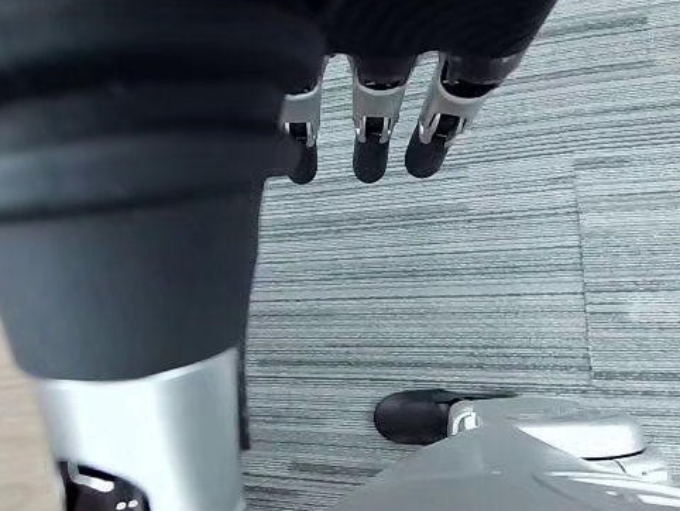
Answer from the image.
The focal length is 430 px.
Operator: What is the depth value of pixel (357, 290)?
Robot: around 0.620 meters
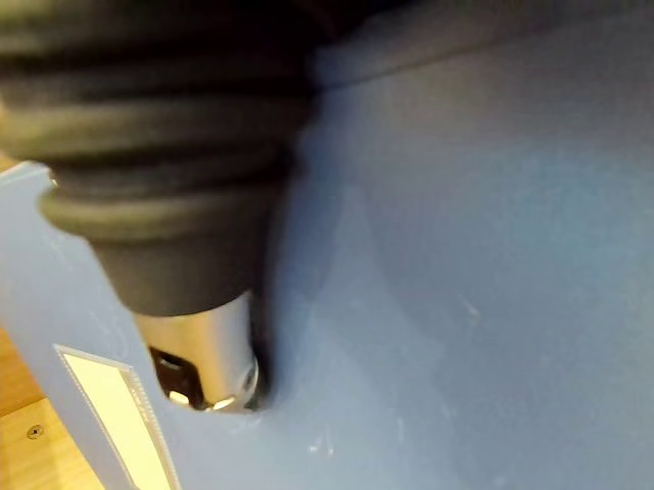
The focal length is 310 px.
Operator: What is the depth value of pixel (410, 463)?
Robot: around 0.103 meters
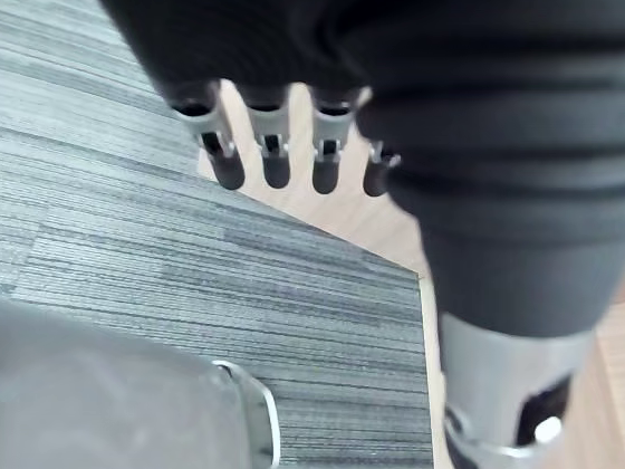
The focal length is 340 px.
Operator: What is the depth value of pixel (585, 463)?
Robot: around 0.489 meters
